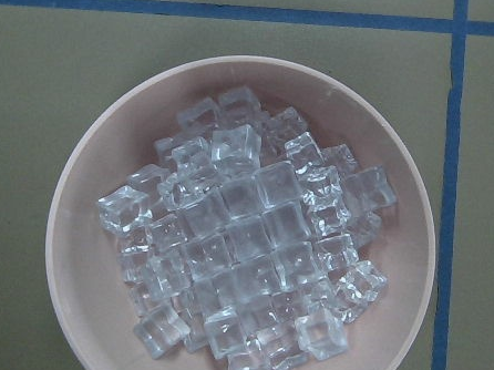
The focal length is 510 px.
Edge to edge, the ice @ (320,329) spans 0.028 meters.
